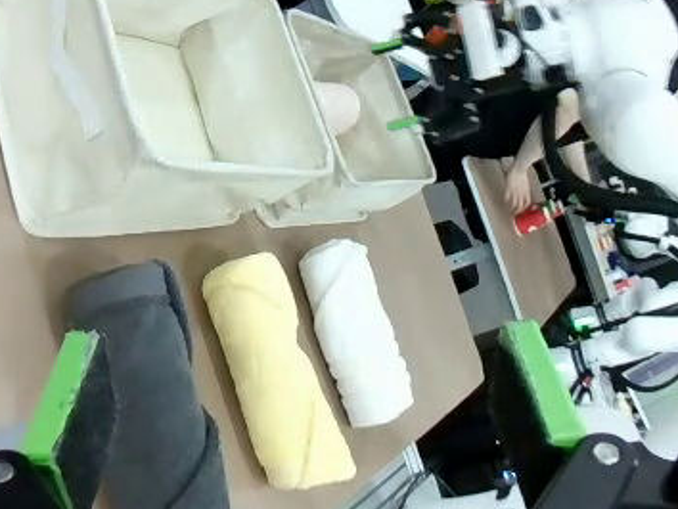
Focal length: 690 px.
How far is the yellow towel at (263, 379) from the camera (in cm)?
60.9
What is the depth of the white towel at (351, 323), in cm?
77.9
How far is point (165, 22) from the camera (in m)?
0.681
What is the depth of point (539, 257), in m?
2.457
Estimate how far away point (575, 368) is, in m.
2.019
